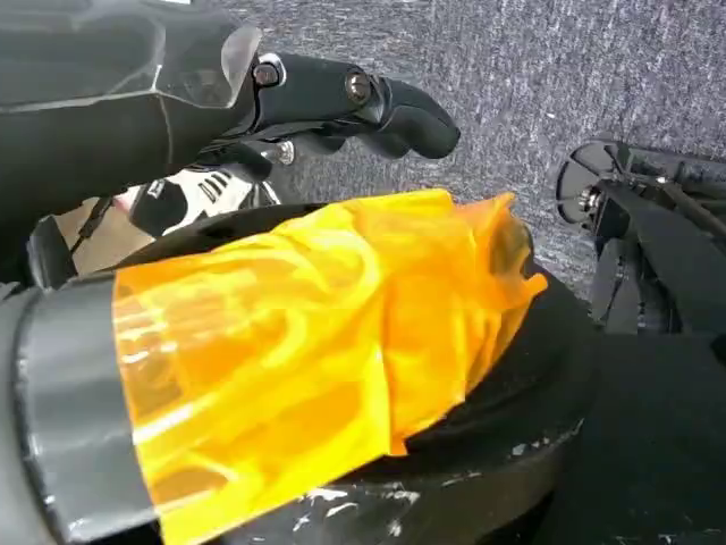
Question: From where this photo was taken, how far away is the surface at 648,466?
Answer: 13.1 centimeters.

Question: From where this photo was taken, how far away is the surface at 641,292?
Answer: 30.2 centimeters.

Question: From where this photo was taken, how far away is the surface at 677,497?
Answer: 12.3 centimeters.

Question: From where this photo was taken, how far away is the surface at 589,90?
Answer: 63.1 centimeters.

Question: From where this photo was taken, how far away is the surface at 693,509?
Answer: 12.1 centimeters.

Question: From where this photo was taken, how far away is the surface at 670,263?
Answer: 31.0 centimeters.

